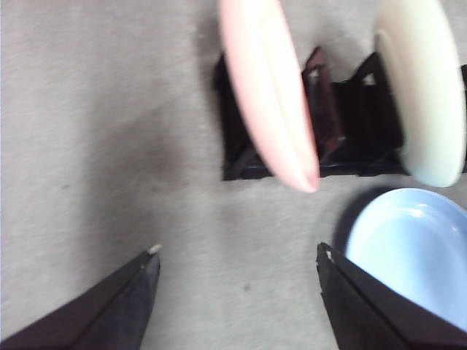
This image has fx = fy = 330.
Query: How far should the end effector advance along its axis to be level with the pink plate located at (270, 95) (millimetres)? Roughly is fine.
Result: About 104 mm
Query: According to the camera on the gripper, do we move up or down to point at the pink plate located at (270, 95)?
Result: Up
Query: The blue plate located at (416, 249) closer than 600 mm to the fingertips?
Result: Yep
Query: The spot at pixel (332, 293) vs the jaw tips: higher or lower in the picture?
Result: Lower
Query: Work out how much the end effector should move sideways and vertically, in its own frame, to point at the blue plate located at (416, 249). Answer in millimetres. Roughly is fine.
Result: Right by 192 mm, then down by 131 mm
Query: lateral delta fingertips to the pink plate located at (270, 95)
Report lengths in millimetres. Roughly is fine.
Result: Right by 18 mm
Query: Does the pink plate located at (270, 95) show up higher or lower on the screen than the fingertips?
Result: Higher
